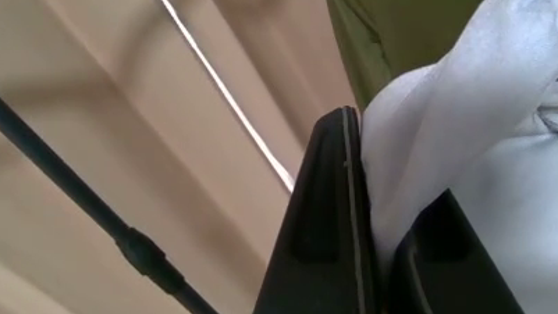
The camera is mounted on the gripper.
What's the distance from my viewpoint to the spot at (28, 36)?
a: 569 mm
b: 345 mm
c: 938 mm
d: 209 mm
a
Could you check which is nearer to the camera, the spot at (105, 313) or the spot at (259, 147)?
a: the spot at (259, 147)
b: the spot at (105, 313)
a
how far apart the spot at (174, 60) and the spot at (216, 152)
a: 76 mm
b: 159 mm
c: 37 mm
b
Could you tell me how far apart the spot at (105, 313) and the spot at (152, 65) really are?
a: 243 mm
b: 487 mm
c: 122 mm
b
